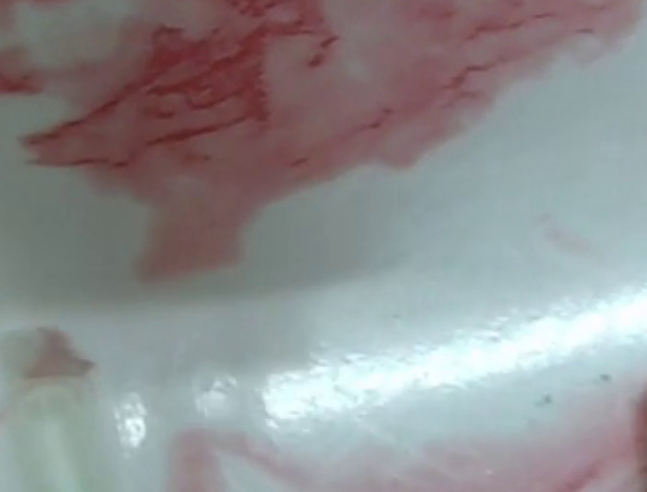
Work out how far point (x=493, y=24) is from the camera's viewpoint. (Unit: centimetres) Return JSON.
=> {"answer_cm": 11.0}
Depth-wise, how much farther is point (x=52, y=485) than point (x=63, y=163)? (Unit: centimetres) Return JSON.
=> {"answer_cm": 2.2}
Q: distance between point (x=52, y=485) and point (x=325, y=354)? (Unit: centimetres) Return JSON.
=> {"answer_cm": 5.7}
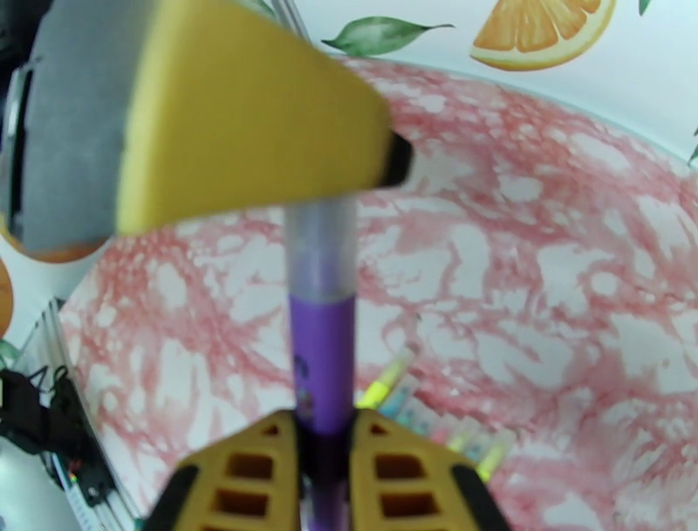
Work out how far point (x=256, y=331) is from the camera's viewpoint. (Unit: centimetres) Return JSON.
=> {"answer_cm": 34.9}
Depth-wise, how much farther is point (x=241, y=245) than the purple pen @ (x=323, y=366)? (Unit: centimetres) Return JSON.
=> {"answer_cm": 34.6}
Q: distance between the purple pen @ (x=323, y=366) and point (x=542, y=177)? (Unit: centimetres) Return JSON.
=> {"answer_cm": 35.9}
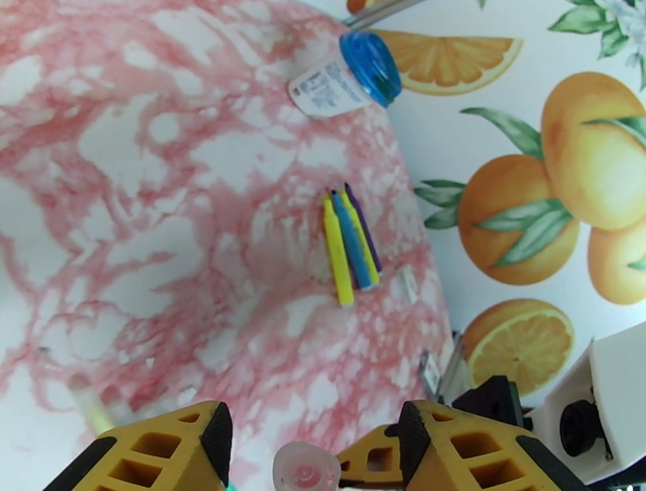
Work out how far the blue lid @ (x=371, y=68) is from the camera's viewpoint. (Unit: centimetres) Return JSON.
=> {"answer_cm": 31.0}
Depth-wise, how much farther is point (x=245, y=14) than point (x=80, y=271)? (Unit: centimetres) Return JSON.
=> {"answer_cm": 16.5}
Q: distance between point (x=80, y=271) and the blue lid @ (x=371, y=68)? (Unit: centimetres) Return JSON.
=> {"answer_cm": 31.3}
